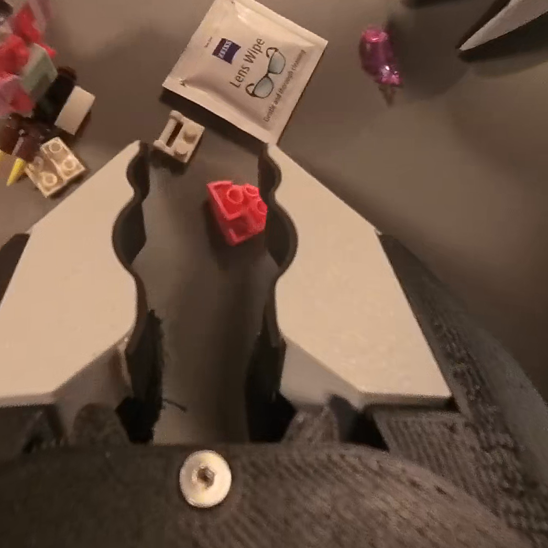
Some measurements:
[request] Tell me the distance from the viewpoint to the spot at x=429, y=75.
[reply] 18.3 cm
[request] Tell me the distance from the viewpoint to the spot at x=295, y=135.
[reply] 16.6 cm
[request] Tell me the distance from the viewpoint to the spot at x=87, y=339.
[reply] 7.0 cm
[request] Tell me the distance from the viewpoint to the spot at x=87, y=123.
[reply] 14.3 cm
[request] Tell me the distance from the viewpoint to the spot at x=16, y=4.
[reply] 9.0 cm
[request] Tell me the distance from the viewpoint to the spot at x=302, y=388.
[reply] 7.8 cm
